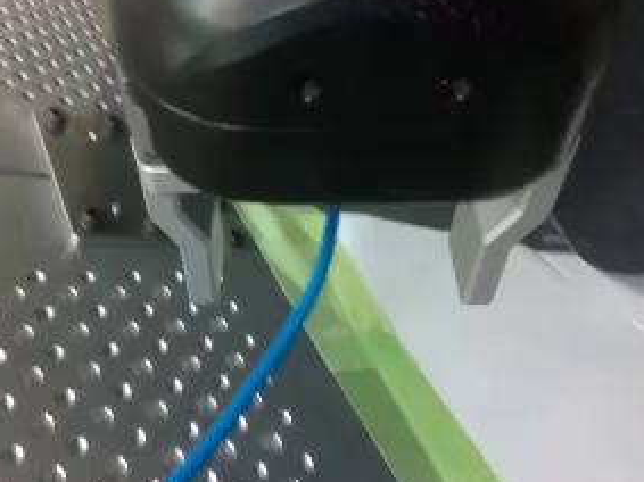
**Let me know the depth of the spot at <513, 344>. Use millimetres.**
379 mm

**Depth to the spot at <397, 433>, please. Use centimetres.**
28.8 cm

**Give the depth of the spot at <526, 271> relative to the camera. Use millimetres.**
451 mm

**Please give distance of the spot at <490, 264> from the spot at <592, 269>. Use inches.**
14.7 in

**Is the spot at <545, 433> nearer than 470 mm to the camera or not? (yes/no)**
yes

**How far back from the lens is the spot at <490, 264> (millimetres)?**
154 mm

